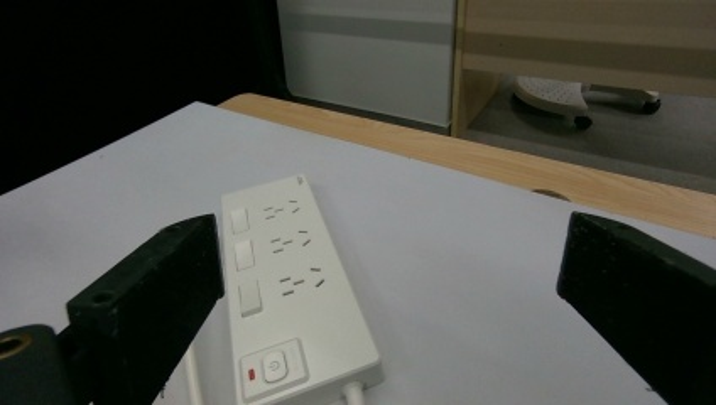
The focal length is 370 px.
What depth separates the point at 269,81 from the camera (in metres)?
1.43

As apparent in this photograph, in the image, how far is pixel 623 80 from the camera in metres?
1.15

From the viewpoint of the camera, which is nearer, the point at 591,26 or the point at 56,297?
the point at 56,297

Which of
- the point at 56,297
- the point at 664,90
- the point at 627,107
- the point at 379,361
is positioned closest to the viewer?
the point at 379,361

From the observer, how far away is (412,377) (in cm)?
22.8

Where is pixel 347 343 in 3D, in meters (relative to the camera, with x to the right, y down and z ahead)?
(-0.006, 0.086, 0.223)

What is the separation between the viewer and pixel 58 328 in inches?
11.11

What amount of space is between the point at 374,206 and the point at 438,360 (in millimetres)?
163

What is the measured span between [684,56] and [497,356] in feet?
4.19

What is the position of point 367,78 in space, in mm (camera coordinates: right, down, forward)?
(41, -517, 1533)

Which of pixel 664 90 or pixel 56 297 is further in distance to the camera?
pixel 664 90

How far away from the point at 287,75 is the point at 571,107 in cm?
124.4

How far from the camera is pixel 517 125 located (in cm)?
158.4

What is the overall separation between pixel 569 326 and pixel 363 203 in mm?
201

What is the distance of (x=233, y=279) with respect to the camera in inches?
10.70

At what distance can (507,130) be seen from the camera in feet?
5.12

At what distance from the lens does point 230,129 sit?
521mm
